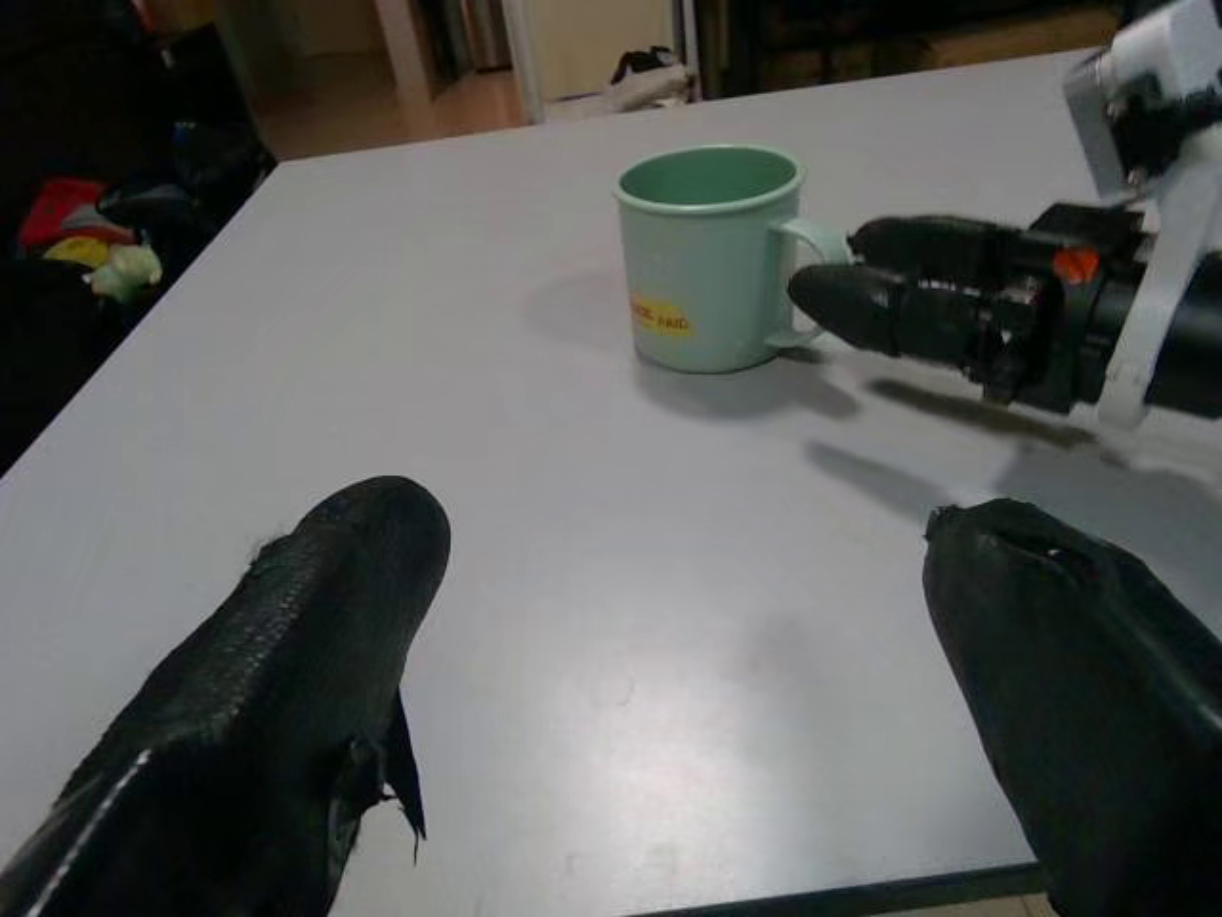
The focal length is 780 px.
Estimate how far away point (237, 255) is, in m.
0.554
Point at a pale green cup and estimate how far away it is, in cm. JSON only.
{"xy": [711, 224], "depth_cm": 31.2}
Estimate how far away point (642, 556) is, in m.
0.273
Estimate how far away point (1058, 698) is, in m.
0.071
